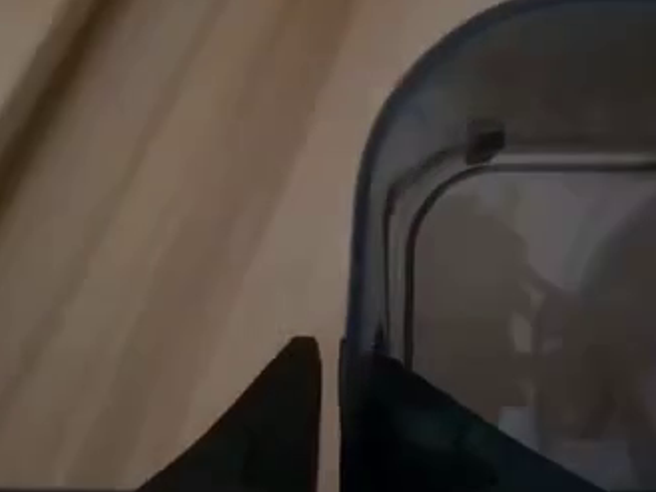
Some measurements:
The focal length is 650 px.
range to the spot at (497, 297) = 17.2 cm.
the spot at (389, 373) distance from lens = 9.0 cm.
the spot at (286, 485) depth from viewpoint = 6.0 cm.
the spot at (220, 228) range from camera = 21.3 cm.
depth to the spot at (629, 212) = 18.2 cm.
measured depth of the spot at (174, 367) = 19.4 cm.
estimated 3D distance, the spot at (389, 373) to the spot at (515, 405) = 9.2 cm.
the spot at (515, 405) observed depth = 16.9 cm.
